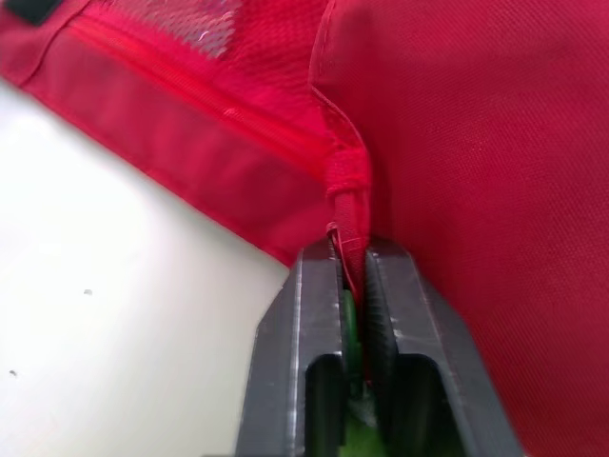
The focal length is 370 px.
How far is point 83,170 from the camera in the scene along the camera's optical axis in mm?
157

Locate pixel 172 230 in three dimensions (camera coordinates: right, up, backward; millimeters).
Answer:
(-51, -1, -142)

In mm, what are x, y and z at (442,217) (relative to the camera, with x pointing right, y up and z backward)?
(31, 2, -85)

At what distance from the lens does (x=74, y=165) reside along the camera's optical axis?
0.520 feet

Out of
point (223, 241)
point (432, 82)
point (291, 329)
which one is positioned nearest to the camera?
point (291, 329)

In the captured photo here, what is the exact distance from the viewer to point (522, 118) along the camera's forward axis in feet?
0.257

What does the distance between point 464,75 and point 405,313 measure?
0.055 meters

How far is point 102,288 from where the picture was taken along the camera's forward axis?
0.140 meters

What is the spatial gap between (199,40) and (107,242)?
9.1 centimetres

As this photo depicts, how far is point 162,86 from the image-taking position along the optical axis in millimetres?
150

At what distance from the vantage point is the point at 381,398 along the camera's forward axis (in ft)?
0.219

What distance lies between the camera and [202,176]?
140 mm

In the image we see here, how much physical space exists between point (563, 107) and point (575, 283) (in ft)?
0.117

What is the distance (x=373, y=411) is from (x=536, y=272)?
44mm

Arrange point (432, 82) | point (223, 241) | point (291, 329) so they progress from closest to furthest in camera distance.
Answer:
1. point (291, 329)
2. point (432, 82)
3. point (223, 241)

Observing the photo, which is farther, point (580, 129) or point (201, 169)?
point (201, 169)

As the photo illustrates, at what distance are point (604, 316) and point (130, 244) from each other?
0.146m

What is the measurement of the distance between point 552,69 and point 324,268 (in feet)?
0.203

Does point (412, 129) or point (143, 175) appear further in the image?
point (143, 175)

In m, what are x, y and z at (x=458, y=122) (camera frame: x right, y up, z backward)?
(0.035, 0.024, -0.084)

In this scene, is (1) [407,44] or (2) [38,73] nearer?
(1) [407,44]

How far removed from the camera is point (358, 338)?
0.074 m

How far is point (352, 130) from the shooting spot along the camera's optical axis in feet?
0.305
